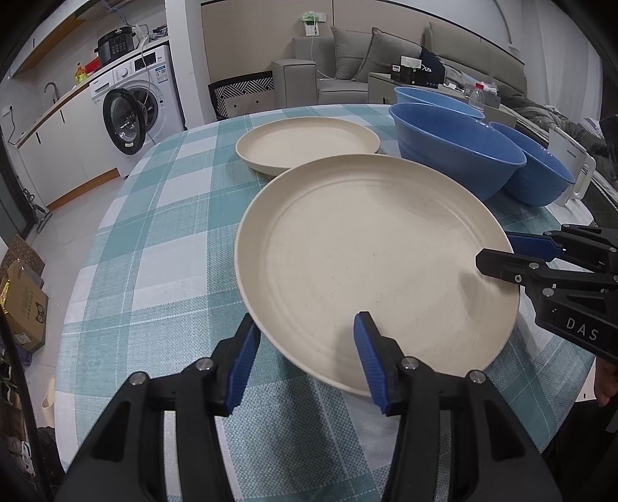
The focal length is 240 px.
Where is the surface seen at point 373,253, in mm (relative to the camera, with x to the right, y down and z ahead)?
(48, -3, 169)

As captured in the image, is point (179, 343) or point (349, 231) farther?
point (349, 231)

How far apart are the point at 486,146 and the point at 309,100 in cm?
118.0

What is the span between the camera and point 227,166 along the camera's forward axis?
305 millimetres

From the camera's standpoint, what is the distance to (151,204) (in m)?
0.258

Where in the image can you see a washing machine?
(131, 120)

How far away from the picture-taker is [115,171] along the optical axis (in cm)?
133.9

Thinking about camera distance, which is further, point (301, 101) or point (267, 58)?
point (267, 58)

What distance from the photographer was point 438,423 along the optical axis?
0.045 meters

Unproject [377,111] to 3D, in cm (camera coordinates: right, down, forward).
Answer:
(16.8, -35.0, 47.6)

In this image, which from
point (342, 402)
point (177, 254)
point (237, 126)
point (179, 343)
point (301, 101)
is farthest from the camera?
point (301, 101)

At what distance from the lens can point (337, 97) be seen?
3.631 ft

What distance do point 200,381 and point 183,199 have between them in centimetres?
25.2

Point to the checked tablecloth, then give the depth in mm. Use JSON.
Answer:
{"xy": [162, 239], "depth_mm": 213}

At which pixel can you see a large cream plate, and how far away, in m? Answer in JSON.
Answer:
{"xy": [371, 263], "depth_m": 0.164}

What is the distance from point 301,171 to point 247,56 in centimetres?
197.2

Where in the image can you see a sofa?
(371, 54)

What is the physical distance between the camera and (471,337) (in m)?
0.116

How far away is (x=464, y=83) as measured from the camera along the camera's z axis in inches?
40.46

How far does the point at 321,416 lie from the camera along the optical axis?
11.3 centimetres

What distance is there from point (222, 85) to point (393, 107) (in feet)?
6.275
